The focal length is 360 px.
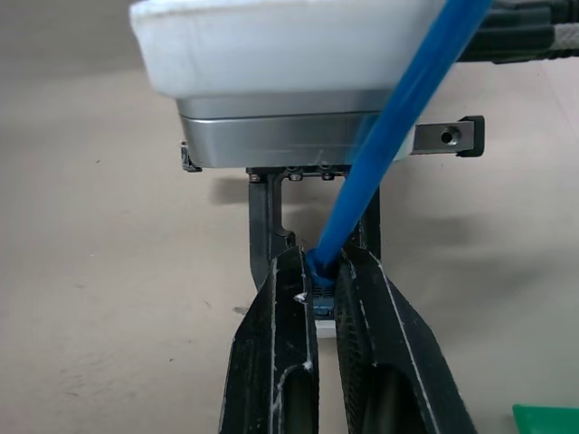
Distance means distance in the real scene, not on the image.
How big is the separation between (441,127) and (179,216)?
11.1 cm

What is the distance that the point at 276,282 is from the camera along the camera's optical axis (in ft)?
0.24

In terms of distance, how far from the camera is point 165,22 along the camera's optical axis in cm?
5.1

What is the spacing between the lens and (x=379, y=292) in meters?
0.07

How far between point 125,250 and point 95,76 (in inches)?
3.88

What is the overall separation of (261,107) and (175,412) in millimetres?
122

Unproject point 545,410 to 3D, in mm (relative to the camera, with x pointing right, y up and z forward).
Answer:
(91, -68, 124)

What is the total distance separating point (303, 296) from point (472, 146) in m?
0.08

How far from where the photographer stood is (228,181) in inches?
6.47

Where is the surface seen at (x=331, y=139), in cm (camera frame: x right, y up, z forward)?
(0.9, 1.5, 6.7)

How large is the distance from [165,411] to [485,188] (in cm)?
16.2

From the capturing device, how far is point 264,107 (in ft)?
0.20

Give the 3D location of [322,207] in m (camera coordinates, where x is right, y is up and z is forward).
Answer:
(0.016, 0.004, 0.159)

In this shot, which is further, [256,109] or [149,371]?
[149,371]

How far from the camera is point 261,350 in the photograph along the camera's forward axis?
0.06m

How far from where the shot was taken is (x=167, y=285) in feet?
0.49

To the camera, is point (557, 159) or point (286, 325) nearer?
point (286, 325)

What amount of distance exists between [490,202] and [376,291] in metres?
0.12

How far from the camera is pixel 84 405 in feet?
0.44

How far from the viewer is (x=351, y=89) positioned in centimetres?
5.9

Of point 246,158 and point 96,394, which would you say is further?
point 96,394
